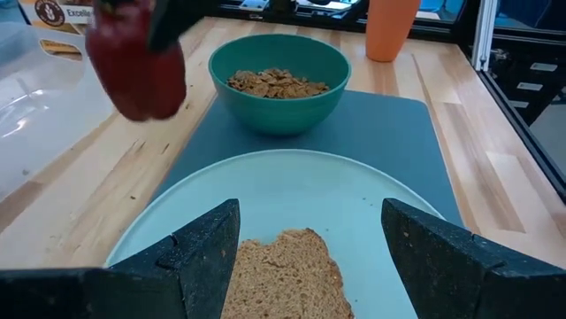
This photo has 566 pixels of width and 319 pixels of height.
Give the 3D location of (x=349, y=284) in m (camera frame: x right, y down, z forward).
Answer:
(0.046, 0.088, 0.205)

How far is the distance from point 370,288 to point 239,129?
214 mm

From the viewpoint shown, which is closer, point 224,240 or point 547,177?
point 224,240

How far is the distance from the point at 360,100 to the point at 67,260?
1.175 feet

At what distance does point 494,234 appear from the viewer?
249 millimetres

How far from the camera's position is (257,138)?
1.055 feet

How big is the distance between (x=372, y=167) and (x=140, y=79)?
226mm

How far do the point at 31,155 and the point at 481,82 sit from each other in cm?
59.4

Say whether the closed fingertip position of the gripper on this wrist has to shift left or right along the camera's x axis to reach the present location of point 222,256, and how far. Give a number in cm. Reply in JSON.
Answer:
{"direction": "left", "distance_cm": 2.9}

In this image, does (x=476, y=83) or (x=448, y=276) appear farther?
(x=476, y=83)

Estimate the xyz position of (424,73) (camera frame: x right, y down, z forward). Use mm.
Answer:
(226, -146, 466)

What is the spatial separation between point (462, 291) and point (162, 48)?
0.650 feet

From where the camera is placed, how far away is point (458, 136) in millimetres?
350

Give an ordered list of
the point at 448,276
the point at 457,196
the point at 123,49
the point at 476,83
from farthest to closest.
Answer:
1. the point at 476,83
2. the point at 457,196
3. the point at 123,49
4. the point at 448,276

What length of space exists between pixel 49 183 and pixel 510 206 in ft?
1.441

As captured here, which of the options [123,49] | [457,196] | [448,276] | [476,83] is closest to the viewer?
[448,276]

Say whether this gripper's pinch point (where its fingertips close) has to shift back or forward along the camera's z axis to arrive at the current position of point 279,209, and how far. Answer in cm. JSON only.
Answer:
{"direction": "forward", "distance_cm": 14.0}

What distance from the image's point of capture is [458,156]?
0.323 meters

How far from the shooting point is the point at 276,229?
0.769ft

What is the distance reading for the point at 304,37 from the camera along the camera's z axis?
1.154 ft

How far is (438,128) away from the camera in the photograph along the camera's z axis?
35.8 cm

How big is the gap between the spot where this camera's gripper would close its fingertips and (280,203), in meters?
0.146

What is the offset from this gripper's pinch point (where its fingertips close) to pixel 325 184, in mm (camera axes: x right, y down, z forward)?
(27, 2, 160)

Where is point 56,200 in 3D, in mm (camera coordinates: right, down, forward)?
(-204, 34, 252)

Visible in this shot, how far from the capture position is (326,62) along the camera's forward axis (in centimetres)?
34.5

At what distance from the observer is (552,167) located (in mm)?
319

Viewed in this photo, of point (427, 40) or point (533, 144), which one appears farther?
point (427, 40)
